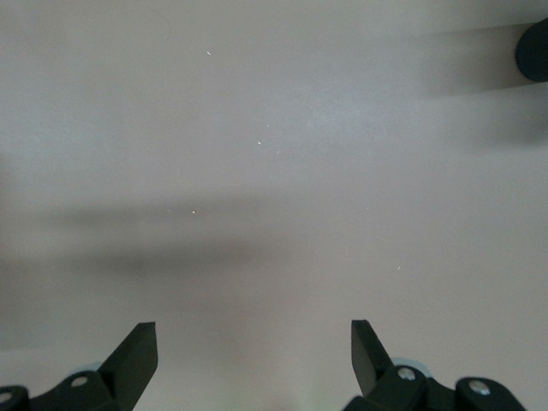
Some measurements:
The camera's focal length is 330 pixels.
[request] Which one is farther, camera-wise: point <217, 22> or point <256, 376>?
[reply] point <256, 376>
[request] Can you tell how far point <495, 211> is from the camera? Use centimetres. No need to be exact. Say it as you would aloud.
[reply] fifty-nine centimetres
[request] Checking: how far is point <152, 141> from my camera right now? Use centimetres. No need to be exact. Say it as you would aloud.
[reply] fifty-eight centimetres
